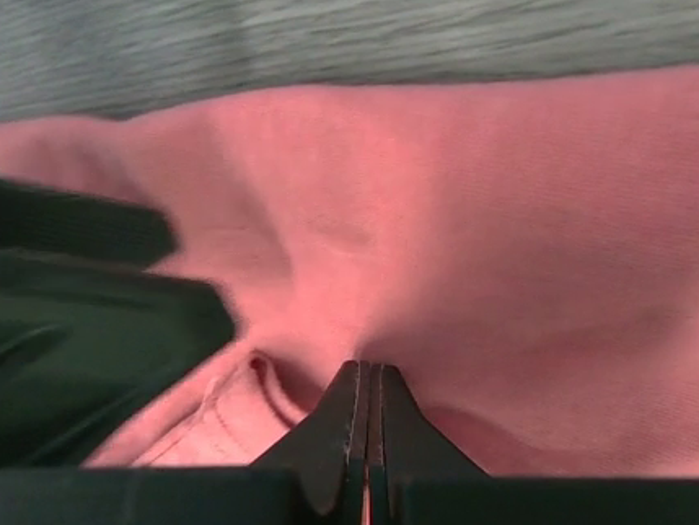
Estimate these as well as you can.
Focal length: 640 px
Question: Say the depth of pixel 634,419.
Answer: 11.5 cm

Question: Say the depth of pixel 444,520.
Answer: 3.3 cm

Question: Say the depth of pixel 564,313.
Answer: 11.8 cm

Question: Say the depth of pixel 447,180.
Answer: 11.9 cm

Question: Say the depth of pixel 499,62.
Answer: 12.0 cm

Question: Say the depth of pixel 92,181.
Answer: 17.0 cm

